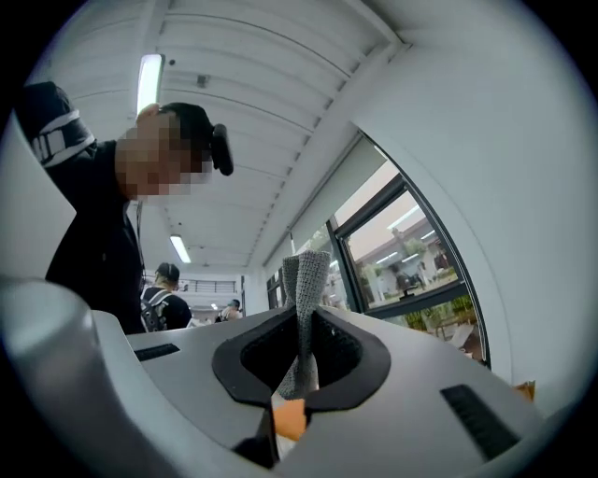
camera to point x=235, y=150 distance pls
1.40 meters
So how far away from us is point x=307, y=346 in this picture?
0.09 meters
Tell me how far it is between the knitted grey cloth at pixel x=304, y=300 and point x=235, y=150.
1.86 meters
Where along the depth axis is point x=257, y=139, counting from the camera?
1.36 meters
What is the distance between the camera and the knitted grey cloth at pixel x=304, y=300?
0.09 meters
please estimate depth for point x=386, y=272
1.00 meters
